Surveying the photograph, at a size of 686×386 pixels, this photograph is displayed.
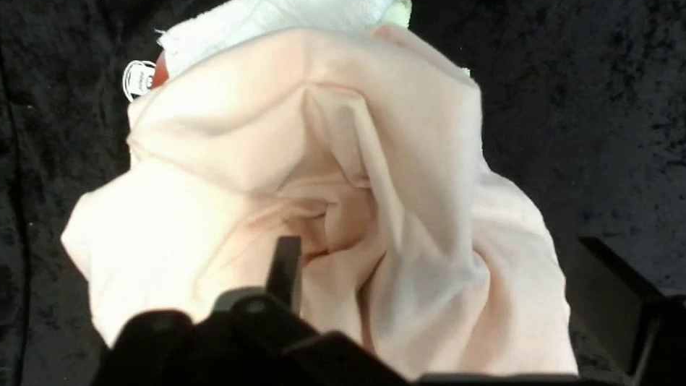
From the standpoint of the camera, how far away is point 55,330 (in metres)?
0.36

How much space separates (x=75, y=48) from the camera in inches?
13.33

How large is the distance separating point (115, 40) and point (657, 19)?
37.9 cm

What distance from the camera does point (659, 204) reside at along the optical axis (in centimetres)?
40.5

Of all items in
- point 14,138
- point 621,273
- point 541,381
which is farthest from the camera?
point 14,138

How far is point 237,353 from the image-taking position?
11.0 cm

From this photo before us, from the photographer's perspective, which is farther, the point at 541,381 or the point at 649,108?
the point at 649,108

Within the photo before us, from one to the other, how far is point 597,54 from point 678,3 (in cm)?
7.1

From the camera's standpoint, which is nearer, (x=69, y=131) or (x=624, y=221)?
(x=69, y=131)

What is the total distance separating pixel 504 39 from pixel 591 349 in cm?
24.3

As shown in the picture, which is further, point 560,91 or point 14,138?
point 560,91

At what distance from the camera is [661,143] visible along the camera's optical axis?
1.309ft

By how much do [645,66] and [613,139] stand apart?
0.06m

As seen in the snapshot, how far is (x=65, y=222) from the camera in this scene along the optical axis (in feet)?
1.16

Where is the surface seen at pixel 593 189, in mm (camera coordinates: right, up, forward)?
(186, 3, 397)

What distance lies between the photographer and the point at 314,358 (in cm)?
9.2

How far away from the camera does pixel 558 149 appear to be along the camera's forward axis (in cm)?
38.9

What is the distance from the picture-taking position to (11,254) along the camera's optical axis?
0.35m

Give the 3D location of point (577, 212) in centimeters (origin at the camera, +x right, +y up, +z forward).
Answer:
(17.5, -1.5, 39.8)

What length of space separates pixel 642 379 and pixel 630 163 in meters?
0.35

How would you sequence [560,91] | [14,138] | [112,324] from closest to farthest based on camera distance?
[112,324]
[14,138]
[560,91]

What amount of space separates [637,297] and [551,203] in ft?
0.92

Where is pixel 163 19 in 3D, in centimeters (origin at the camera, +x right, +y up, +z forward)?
(-11.8, 11.3, 34.3)
